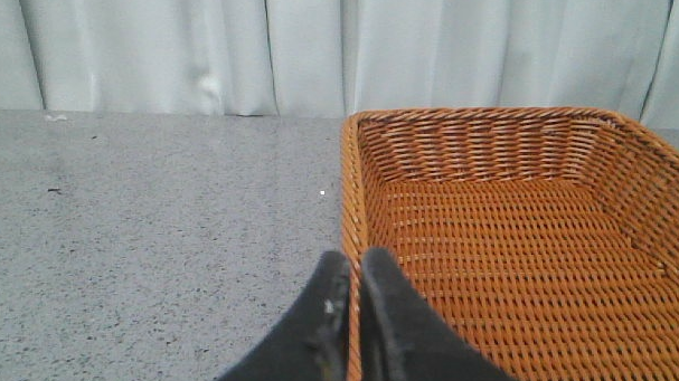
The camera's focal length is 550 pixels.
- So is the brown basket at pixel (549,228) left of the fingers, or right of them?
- right
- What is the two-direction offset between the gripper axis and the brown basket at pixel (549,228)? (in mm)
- right by 148 mm and down by 118 mm
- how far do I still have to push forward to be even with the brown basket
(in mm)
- 262 mm
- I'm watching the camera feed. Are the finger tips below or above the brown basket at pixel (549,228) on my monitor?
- below
